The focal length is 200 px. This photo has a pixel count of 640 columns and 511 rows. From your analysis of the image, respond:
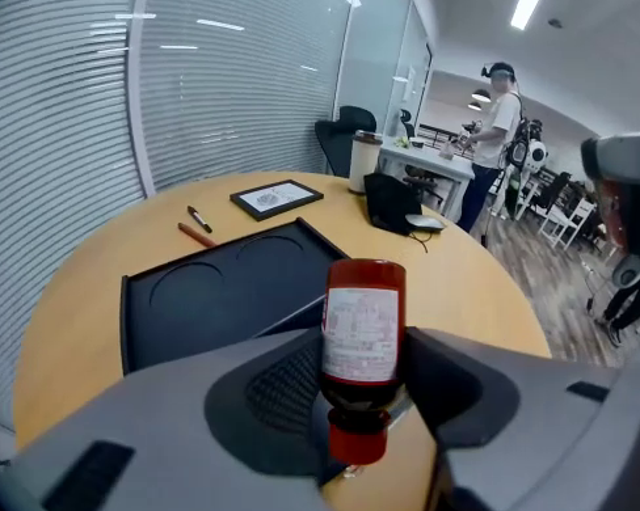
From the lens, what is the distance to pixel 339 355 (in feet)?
0.285

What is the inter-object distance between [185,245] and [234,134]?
59.6 centimetres

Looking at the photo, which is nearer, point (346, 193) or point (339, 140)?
point (346, 193)

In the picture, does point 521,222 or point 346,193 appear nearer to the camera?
point 346,193

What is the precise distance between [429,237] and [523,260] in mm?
2217

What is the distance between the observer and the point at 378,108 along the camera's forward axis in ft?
5.174

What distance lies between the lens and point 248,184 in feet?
1.984

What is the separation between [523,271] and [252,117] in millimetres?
2522

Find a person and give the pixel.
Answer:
(495, 150)

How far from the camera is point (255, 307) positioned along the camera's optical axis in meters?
0.197

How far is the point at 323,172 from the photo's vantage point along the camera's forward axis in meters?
1.361

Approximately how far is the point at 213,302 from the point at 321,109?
125.1 centimetres

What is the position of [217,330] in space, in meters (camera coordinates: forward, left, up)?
(0.174, 0.095, -0.069)

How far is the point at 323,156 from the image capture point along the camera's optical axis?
4.190ft

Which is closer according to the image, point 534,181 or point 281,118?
point 281,118

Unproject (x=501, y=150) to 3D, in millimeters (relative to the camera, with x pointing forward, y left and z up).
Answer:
(961, -1325, 779)

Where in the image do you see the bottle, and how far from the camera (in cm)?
[363,338], 8.4 cm

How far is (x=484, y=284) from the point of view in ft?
1.004

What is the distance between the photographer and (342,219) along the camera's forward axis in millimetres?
469
